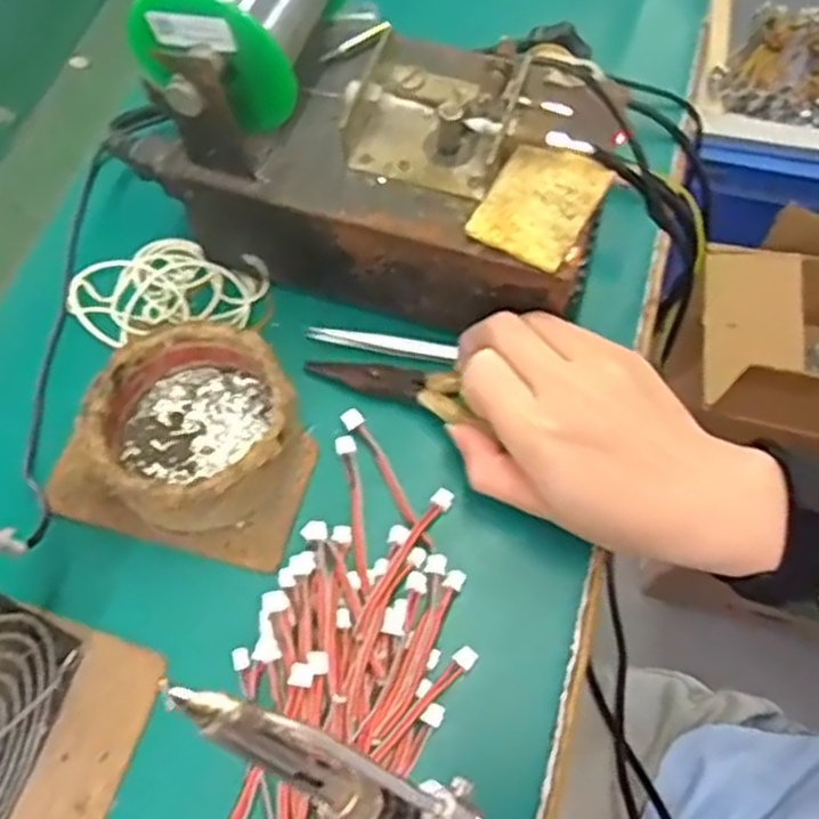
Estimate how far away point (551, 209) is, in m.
0.35
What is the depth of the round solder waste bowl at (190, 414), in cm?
36.9
